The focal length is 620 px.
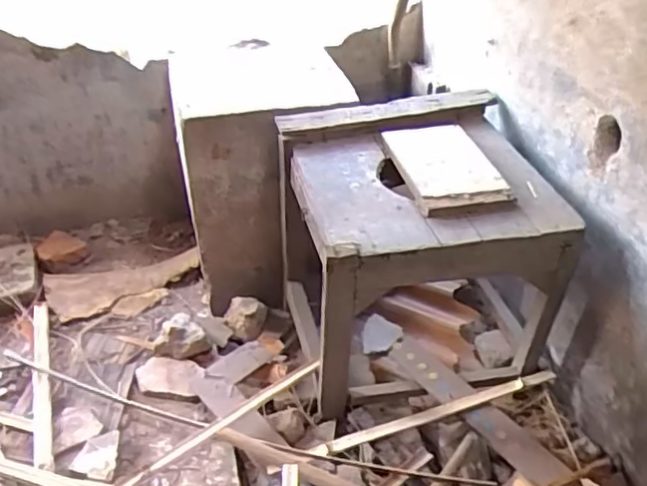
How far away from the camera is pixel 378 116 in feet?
4.012

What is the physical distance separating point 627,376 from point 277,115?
76.7cm

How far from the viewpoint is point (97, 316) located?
54.42 inches

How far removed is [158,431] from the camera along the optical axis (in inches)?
45.21

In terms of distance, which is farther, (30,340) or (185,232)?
(185,232)

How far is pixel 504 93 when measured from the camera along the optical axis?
125.8 cm

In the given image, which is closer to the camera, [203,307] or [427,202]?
[427,202]

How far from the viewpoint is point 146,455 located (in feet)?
3.678

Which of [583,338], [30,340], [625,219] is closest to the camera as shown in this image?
[625,219]

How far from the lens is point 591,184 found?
3.401 feet

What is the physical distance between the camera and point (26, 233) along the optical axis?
154.4cm

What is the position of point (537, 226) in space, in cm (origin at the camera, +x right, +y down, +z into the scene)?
(33.0, -2.6, 96.2)

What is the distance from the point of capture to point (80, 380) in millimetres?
1242

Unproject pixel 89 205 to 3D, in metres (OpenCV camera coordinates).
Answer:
(-0.584, -0.094, 1.556)

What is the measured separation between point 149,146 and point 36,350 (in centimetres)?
53.8

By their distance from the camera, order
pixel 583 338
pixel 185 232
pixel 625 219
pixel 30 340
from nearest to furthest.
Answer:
pixel 625 219, pixel 583 338, pixel 30 340, pixel 185 232

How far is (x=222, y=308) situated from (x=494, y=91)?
2.475 ft

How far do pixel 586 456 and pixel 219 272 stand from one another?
83.1cm

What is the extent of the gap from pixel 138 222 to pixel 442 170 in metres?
0.848

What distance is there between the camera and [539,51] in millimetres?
1114

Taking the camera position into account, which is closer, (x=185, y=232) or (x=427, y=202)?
(x=427, y=202)

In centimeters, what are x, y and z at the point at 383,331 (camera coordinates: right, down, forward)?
(13.0, 19.3, 136.2)

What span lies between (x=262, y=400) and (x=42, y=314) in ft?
1.824
